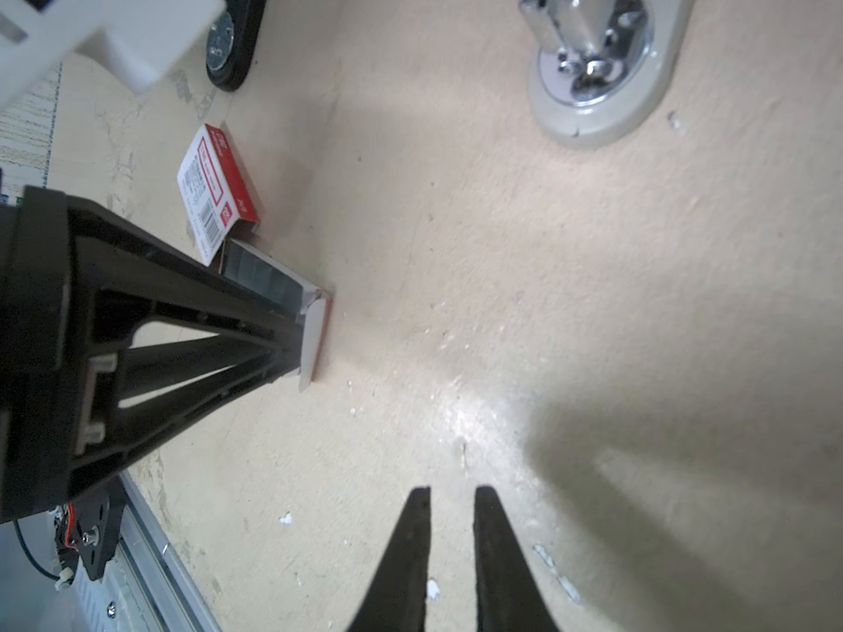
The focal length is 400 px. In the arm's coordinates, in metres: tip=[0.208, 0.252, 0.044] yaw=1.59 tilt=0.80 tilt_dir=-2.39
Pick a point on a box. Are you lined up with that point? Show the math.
Box: pixel (210, 184)
Where the gripper would land if it went straight down: (506, 476)
Error right in the image ≈ -0.163 m
Error up in the image ≈ 0.113 m
Image right, in the arm's axes = (cos(yaw), sin(yaw)) = (cos(1.59), sin(1.59)) = (-0.019, 1.000)
Image up, in the arm's axes = (-sin(yaw), cos(yaw)) = (-1.000, -0.019)
Move = error right * image right + error up * image up = -0.163 * (-0.019, 1.000) + 0.113 * (-1.000, -0.019) = (-0.110, -0.165) m
Goal = tip + move = (0.208, 0.252) + (-0.110, -0.165) = (0.098, 0.087) m
Distance to move = sqrt((-0.110)^2 + (-0.165)^2) = 0.198 m
Lined up (within 0.02 m)? 0.198 >= 0.02, so no
